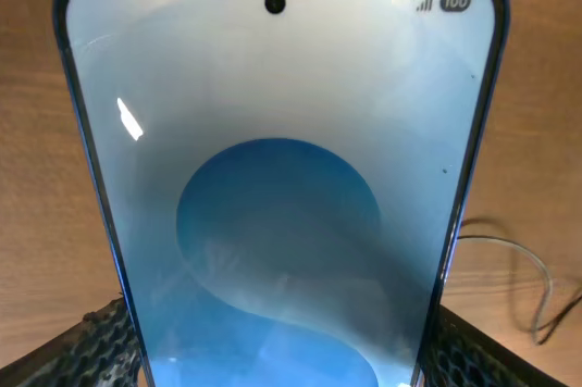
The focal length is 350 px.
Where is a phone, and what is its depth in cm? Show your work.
Position in the image: (281, 114)
Opposite edges: (98, 195), (465, 195)
Span in pixels = 465 − 98 = 367 px
Physical span ≈ 7.5 cm
Depth = focal length × physical span ÷ span in pixels = 350 × 7.5 ÷ 367 = 7.2 cm
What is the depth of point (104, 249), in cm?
24.4
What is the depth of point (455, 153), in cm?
6.7
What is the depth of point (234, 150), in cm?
6.9
